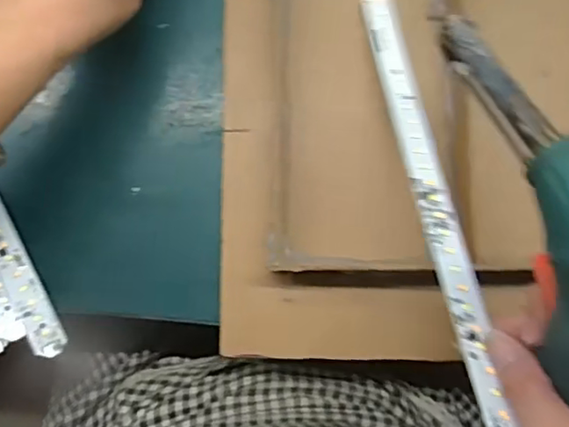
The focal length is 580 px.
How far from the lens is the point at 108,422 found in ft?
1.387

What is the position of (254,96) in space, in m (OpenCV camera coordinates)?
(-0.019, -0.076, 0.364)

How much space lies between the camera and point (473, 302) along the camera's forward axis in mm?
291

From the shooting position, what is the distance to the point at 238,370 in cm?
42.3

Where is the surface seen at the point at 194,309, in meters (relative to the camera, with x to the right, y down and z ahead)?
(-0.055, 0.057, 0.361)

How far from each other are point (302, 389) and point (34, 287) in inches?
7.36

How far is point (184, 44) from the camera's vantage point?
1.225ft

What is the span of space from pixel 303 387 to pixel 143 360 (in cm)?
13.4

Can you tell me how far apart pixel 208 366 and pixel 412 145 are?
8.86 inches

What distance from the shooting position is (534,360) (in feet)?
0.862

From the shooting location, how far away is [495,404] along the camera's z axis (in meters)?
0.269

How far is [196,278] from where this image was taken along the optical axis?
362mm

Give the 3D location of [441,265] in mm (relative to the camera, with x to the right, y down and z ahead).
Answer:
(79, 25, 296)

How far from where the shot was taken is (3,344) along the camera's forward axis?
0.343 m

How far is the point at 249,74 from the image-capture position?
0.366 m
